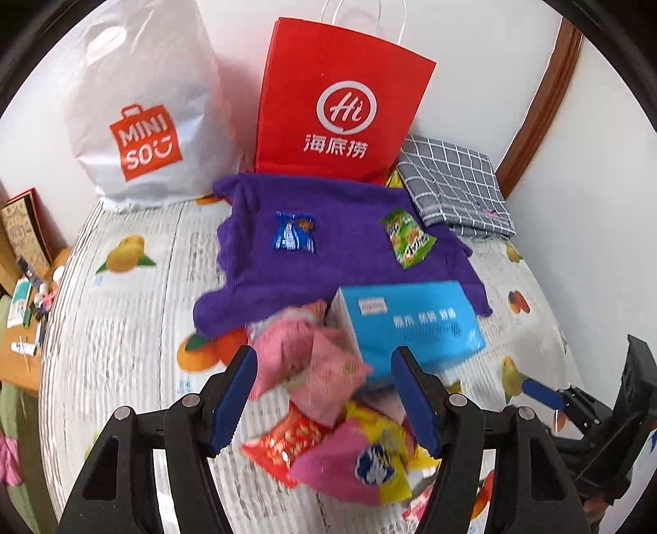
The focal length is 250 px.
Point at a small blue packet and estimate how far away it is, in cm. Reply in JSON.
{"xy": [294, 232], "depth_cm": 30.5}
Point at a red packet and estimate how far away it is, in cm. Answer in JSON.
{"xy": [283, 444], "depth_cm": 16.8}
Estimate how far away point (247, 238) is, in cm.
28.6
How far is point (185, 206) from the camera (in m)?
0.318
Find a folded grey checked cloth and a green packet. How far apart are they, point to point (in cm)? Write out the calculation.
Folded grey checked cloth: pixel (456, 185), depth ≈ 45.4 cm
Green packet: pixel (407, 238), depth ≈ 32.9 cm
Offset in the image plane ≈ 22.5 cm
Depth offset = 45.4 − 32.9 = 12.5 cm
Straight-line distance = √(offset in the image plane² + depth offset²) = √(22.5² + 12.5²) = 25.7 cm
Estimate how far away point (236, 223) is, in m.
0.272
